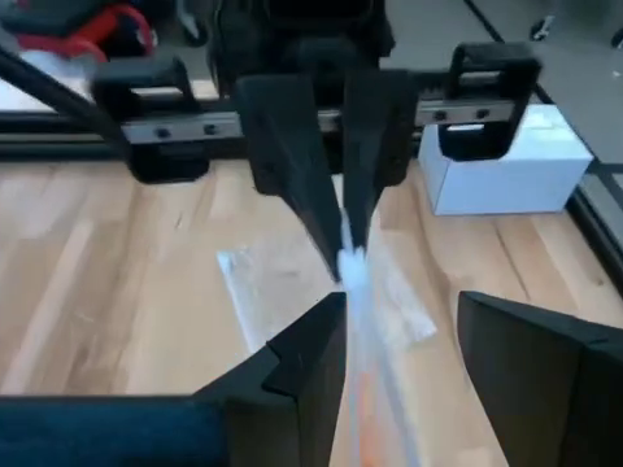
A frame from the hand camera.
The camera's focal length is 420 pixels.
Do I correct left or right to get aligned with the white box at (525, 182)? Format: JSON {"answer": "right"}
distance camera the white box at (525, 182)
Use millimetres. Format: JSON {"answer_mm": 449}
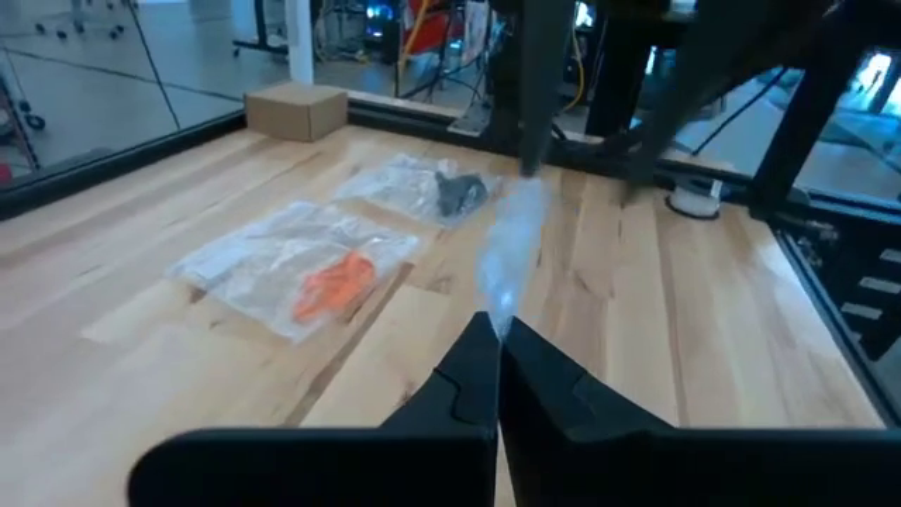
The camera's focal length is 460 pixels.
Do I correct left or right to get aligned with the orange scrap at (339, 283)? Format: JSON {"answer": "left"}
distance camera the orange scrap at (339, 283)
Use millimetres. Format: JSON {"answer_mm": 375}
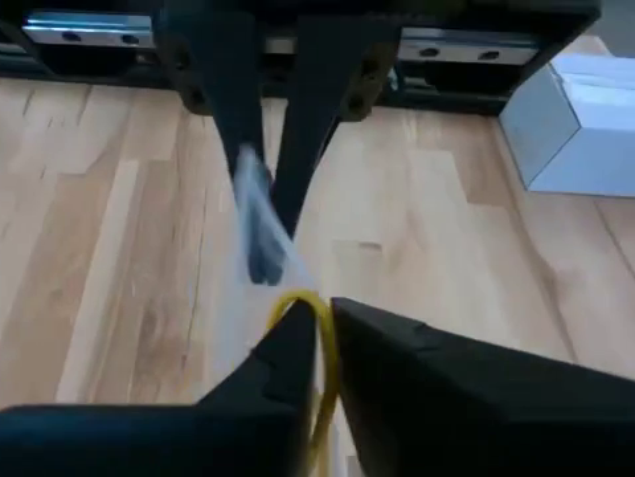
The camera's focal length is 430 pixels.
Do I correct left or right to get aligned with the white box at (601, 117)? Format: JSON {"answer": "right"}
distance camera the white box at (601, 117)
Use millimetres. Format: JSON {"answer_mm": 343}
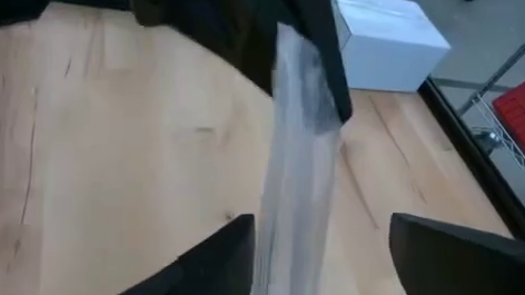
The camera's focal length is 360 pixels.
Do I correct left or right to get aligned with the white box at (393, 45)? Format: JSON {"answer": "right"}
distance camera the white box at (393, 45)
Use millimetres. Format: JSON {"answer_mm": 423}
